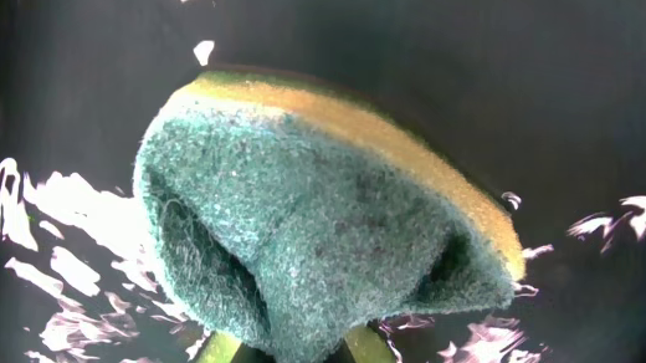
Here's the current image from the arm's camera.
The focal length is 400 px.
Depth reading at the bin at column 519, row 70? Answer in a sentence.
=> The bin at column 519, row 70 lies at roughly 8.6 cm from the camera.
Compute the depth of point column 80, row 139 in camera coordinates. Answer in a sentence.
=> From the viewpoint of this photo, point column 80, row 139 is 8.9 cm away.
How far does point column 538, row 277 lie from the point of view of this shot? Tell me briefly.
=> The depth of point column 538, row 277 is 10.6 cm.
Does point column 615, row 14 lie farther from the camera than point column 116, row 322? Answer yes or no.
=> no
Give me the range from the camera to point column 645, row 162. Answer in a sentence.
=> The distance from the camera to point column 645, row 162 is 9.4 cm.
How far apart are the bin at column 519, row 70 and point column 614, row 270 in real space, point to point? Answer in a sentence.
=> A string stretched from the bin at column 519, row 70 to point column 614, row 270 would measure 5.9 cm.
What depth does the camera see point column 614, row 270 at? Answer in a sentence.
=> The camera is separated from point column 614, row 270 by 10.5 cm.
